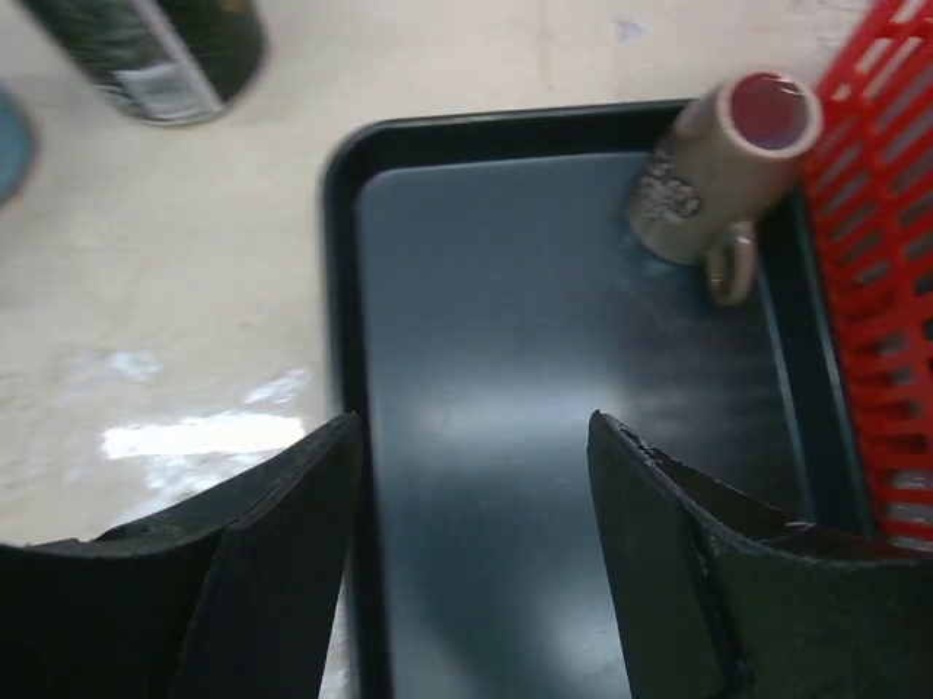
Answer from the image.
- tool tip to the red basket at 869,168: 22 centimetres
